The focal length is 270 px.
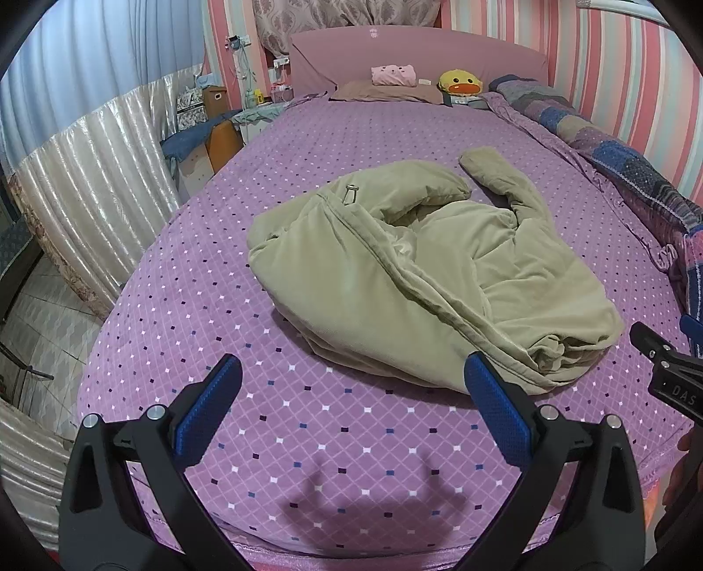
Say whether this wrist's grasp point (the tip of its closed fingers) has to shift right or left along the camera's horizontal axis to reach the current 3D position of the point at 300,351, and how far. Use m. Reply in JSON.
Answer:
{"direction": "left", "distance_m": 0.070}

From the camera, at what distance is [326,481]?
9.88 inches

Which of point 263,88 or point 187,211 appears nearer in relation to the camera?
point 187,211

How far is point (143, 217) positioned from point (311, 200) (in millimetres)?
1443

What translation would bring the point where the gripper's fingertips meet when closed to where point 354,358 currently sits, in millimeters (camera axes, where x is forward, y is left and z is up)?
(173, -6, -51)

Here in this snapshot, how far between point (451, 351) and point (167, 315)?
19.35 inches

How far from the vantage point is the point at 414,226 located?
479 millimetres

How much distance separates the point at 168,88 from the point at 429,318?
217.8cm

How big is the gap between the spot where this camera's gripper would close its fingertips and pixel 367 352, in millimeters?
146

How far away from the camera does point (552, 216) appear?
22.74 inches

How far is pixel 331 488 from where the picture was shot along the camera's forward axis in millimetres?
245

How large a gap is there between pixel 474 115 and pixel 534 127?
1.276 ft

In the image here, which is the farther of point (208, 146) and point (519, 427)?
point (208, 146)

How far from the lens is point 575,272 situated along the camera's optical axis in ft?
1.174

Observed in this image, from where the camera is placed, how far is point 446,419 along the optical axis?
0.293 meters

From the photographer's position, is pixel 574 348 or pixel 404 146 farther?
pixel 404 146

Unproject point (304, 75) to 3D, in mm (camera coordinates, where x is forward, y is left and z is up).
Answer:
(1611, 347, 1600)

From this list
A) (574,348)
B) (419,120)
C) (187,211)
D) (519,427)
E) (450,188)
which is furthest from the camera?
(419,120)

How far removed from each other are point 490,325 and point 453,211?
30.3cm

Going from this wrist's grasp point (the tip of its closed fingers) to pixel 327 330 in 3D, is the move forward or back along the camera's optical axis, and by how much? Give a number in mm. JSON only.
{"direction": "forward", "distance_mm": 144}

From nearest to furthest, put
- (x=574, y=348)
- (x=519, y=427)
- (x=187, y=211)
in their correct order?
1. (x=519, y=427)
2. (x=574, y=348)
3. (x=187, y=211)

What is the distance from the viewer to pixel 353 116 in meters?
1.206

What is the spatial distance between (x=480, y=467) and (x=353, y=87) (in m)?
2.073

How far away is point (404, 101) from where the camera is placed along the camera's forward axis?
1.443 meters

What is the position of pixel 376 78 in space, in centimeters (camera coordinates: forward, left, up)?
(146.1, -18.4, 140.4)

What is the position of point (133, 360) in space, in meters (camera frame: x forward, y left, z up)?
(0.369, 0.401, -0.143)

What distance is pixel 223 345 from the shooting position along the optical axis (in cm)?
39.1
